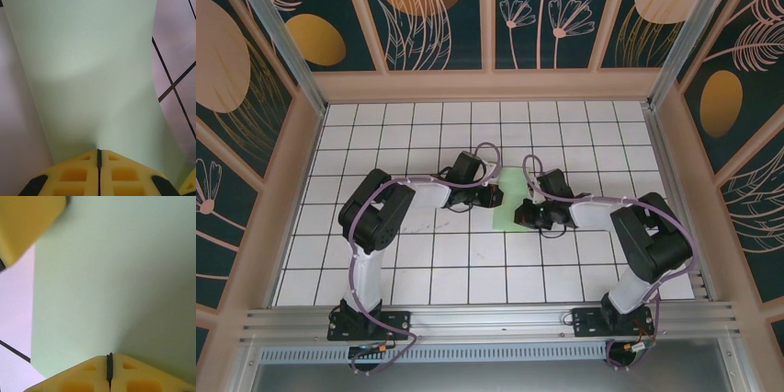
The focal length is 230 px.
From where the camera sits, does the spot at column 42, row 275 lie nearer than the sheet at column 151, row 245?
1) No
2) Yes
1) No
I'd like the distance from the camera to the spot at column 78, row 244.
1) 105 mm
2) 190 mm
1) 105 mm
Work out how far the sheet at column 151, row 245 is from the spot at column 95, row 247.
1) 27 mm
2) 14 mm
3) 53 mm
1) 27 mm
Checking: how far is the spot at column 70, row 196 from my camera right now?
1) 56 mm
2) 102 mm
2) 102 mm
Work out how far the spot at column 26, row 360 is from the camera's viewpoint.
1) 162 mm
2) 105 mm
1) 162 mm
